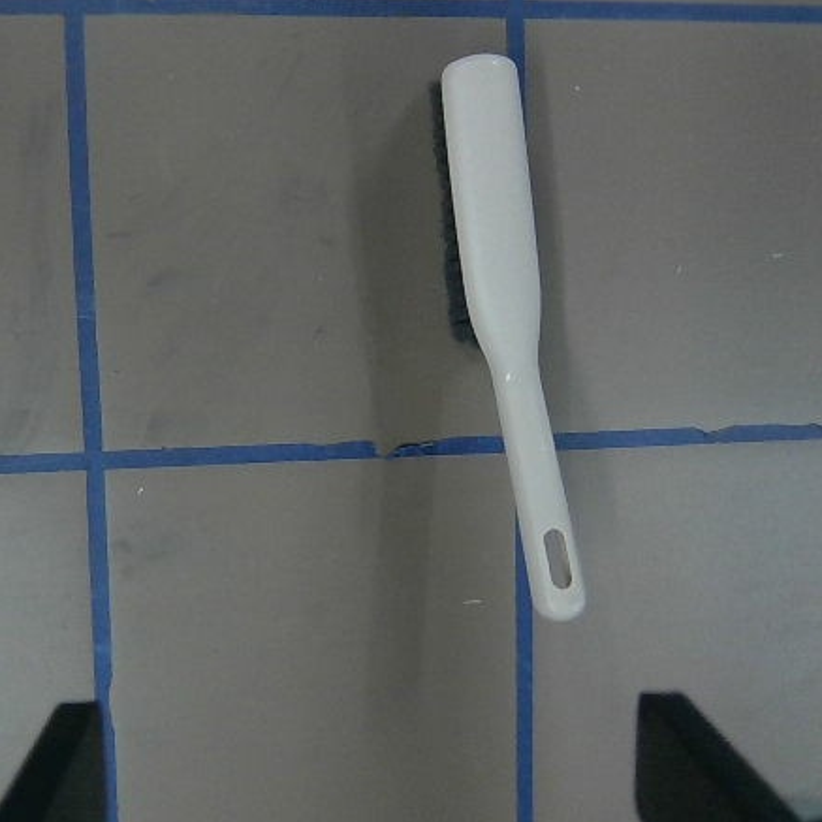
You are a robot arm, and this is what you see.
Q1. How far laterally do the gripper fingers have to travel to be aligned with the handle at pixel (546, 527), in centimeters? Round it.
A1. right by 10 cm

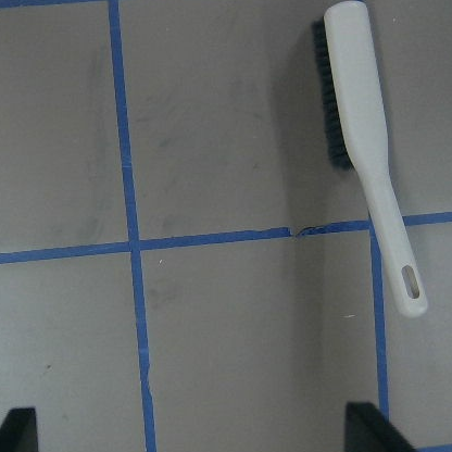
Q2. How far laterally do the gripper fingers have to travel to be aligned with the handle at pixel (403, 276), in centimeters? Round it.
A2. right by 20 cm

